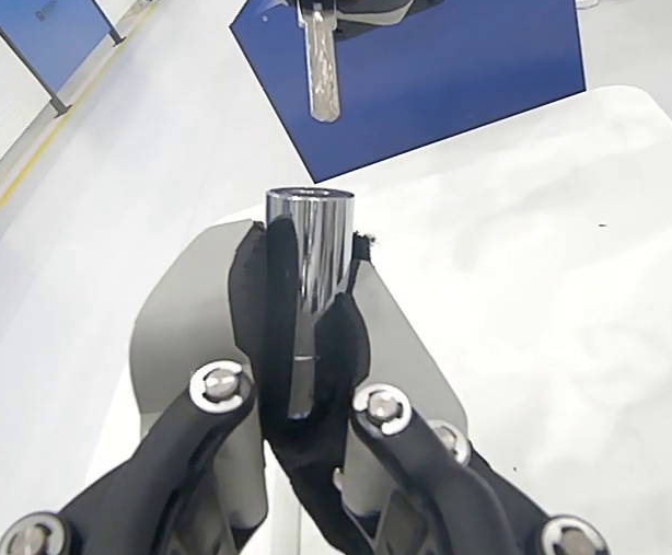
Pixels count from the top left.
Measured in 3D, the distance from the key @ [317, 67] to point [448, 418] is 0.1 m.
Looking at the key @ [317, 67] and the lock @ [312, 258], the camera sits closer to the lock.
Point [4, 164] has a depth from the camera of 3.6 m.
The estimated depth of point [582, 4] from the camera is 2.0 m.
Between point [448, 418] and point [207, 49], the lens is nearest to point [448, 418].
